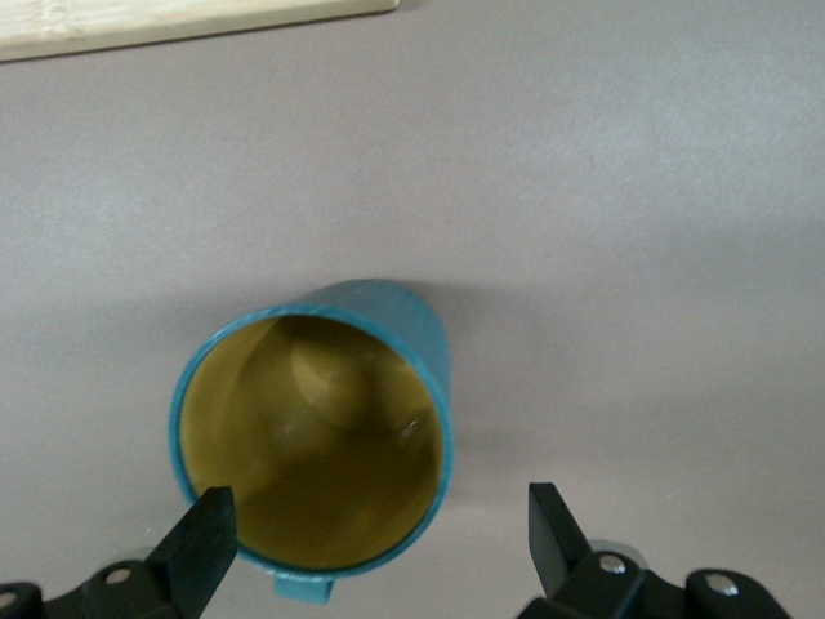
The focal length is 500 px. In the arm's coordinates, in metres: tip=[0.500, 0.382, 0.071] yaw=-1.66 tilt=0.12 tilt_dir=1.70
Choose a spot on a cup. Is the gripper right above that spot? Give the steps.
Cup: pixel (312, 445)
Spot straight below the gripper: (404, 428)
Error right in the image ≈ -0.037 m
Error up in the image ≈ -0.002 m
Image right, in the arm's axes = (cos(yaw), sin(yaw)) = (cos(-1.66), sin(-1.66)) = (-0.089, -0.996)
Image up, in the arm's axes = (-sin(yaw), cos(yaw)) = (0.996, -0.089)
Move = error right × image right + error up × image up = -0.037 × (-0.089, -0.996) + (-0.002) × (0.996, -0.089) = (0.001, 0.037) m
Target = tip + move = (0.500, 0.382) + (0.001, 0.037) = (0.501, 0.419) m
Distance to move = √(0.001² + 0.037²) = 0.037 m
Lined up (within 0.02 m)? 0.037 ≥ 0.02, so no
